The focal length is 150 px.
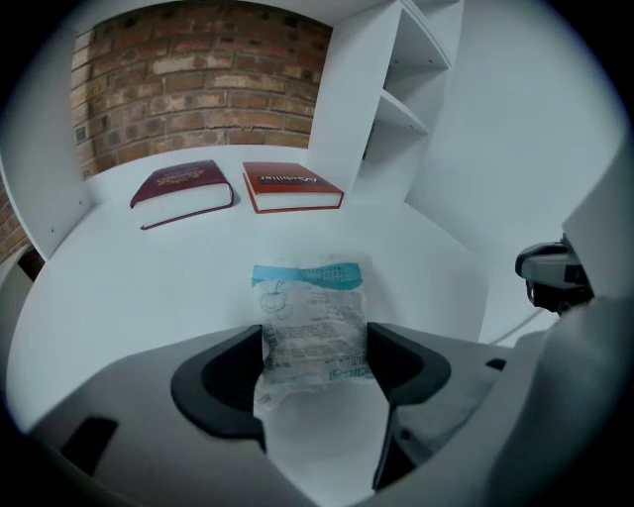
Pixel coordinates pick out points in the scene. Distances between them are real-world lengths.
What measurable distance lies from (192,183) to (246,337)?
0.25 meters

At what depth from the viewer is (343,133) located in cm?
29.3

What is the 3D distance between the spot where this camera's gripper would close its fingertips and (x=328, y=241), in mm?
124

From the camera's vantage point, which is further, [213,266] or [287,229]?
[287,229]

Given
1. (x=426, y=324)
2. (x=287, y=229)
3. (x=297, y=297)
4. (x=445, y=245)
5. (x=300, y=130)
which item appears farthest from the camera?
(x=300, y=130)

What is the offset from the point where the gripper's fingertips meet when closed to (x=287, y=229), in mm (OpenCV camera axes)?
(-49, -89, 104)

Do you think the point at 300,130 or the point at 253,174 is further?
the point at 300,130

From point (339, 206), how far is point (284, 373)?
0.29 metres

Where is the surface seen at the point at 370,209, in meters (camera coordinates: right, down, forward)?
(0.133, -0.107, 0.343)

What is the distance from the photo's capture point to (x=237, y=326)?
0.10m

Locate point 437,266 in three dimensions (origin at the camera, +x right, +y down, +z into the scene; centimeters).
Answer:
(21.7, 2.4, 22.5)

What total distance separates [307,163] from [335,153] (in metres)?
0.14

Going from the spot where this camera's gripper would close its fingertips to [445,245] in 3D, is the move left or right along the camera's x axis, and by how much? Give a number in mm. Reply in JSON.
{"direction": "right", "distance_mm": 315}

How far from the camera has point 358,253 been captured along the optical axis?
204 millimetres

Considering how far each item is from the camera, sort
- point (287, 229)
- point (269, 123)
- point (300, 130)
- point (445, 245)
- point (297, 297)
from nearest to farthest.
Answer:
point (297, 297) < point (287, 229) < point (445, 245) < point (269, 123) < point (300, 130)

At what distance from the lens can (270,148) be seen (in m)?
0.38

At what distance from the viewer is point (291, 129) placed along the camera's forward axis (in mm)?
420

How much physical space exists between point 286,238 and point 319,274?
0.12m

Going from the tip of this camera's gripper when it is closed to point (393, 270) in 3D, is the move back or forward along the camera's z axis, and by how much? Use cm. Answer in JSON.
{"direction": "forward", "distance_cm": 8.1}

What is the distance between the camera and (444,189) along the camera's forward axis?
1.910 feet

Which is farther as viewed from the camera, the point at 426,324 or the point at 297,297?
the point at 426,324

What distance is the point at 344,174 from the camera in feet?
1.07

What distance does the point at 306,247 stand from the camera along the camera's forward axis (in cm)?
19.3

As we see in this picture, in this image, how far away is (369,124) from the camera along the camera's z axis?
0.24 m

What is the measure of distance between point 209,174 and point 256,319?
269 mm

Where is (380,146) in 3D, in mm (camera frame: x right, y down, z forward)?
(244, -407, 469)

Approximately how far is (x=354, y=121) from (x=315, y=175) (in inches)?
6.02
